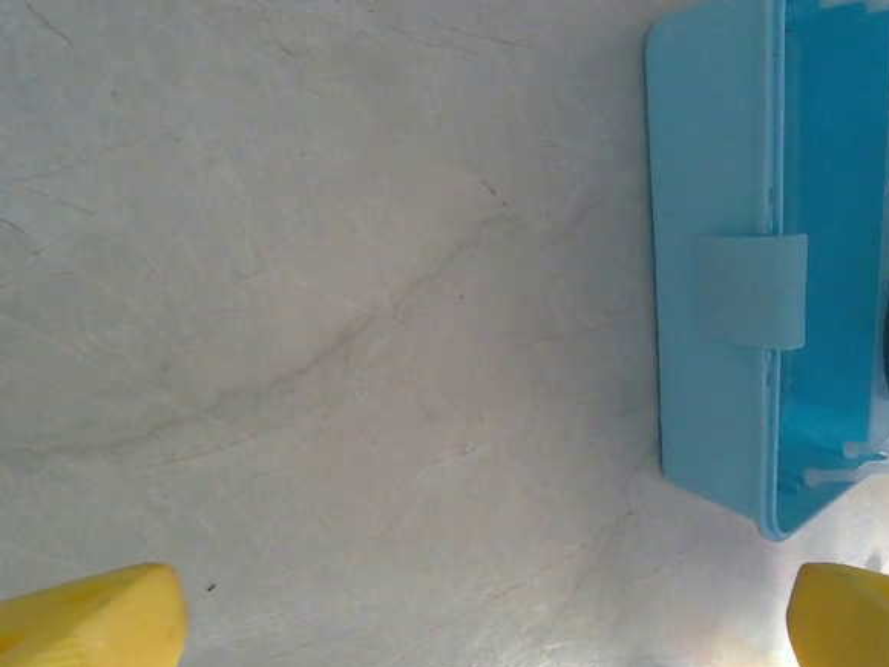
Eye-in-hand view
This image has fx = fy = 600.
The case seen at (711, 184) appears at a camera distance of 26.8 centimeters.
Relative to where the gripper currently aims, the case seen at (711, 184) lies 10.3 centimeters to the right and 2.9 centimeters up.
